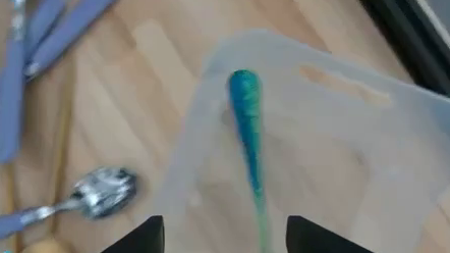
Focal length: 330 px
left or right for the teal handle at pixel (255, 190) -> Going by the photo, right.
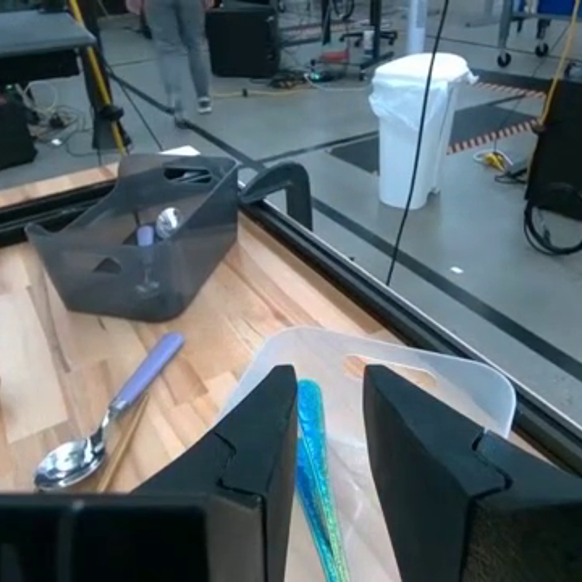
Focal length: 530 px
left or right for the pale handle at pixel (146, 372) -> Going by the photo, left.
